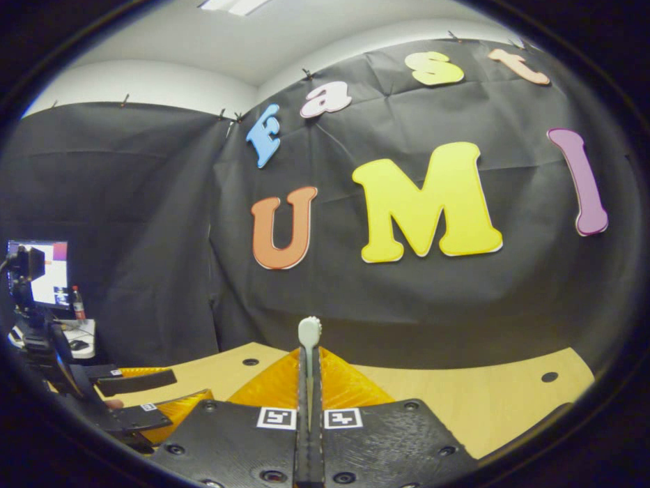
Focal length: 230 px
What distance is pixel (348, 87) from the camera at? Use mm.
Answer:
679 mm.
Along the optical axis, what's the offset from pixel (354, 353) to pixel (199, 325)? Use mm.
Answer:
348 mm.
Quick one: depth of pixel (215, 245)? Use mm.
Answer:
1008 mm.
How far away from the viewer does pixel (491, 239) sit? Use mm.
Answer:
389 mm.
Find the depth of pixel (370, 86). Use mm.
Answer:
626 mm.
